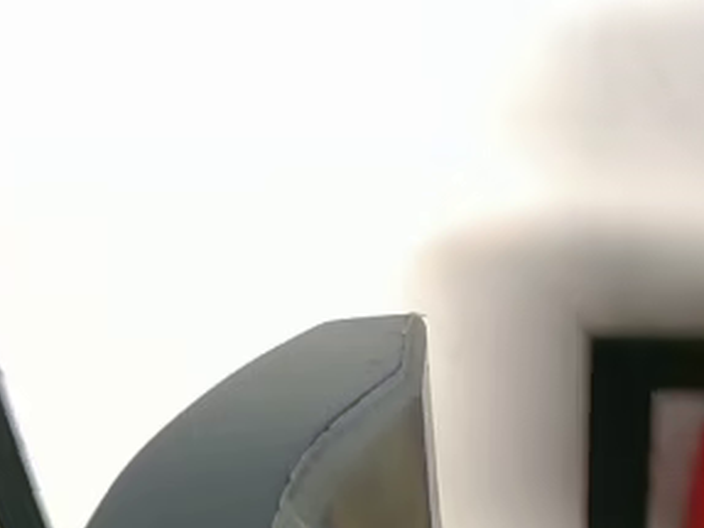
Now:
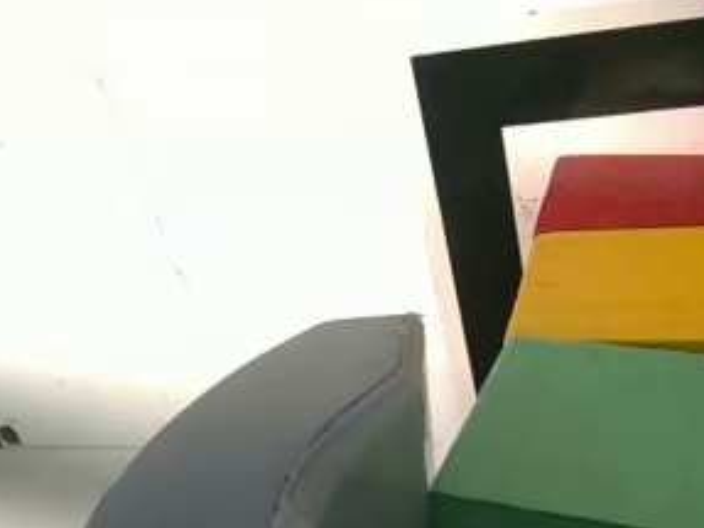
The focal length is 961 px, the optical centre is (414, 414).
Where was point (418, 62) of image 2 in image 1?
[592, 340]
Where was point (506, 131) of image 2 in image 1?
[656, 394]
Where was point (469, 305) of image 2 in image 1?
out of view
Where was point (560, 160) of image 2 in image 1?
out of view
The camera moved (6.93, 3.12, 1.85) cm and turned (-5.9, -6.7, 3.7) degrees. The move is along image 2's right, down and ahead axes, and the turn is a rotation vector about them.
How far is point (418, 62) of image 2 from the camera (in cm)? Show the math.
Match in image 1: (592, 340)
Lens distortion: small
Corrected for the turn = (592, 340) rotated by (5.9, 6.7, -3.7) degrees = (706, 220)
Disparity in x = 706 - 418 = 288 px
Pixels from centre = 706 - 414 = 292 px
Depth = (focal length · move right - pixels from centre · move ahead) / disparity = (961 · 6.93 - 292 · 1.85) / 288 = (6659.73 - 540.2) / 288 = 6119.53 / 288 = 21.2 cm
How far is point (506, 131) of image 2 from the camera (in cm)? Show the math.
Match in image 1: (656, 394)
Lens distortion: small
Corrected for the turn = (656, 394) rotated by (5.9, 6.7, -3.7) degrees = (777, 272)
Disparity in x = 777 - 506 = 271 px
Pixels from centre = 777 - 414 = 363 px
Depth = (focal length · move right - pixels from centre · move ahead) / disparity = (961 · 6.93 - 363 · 1.85) / 271 = (6659.73 - 671.55) / 271 = 5988.18 / 271 = 22.1 cm
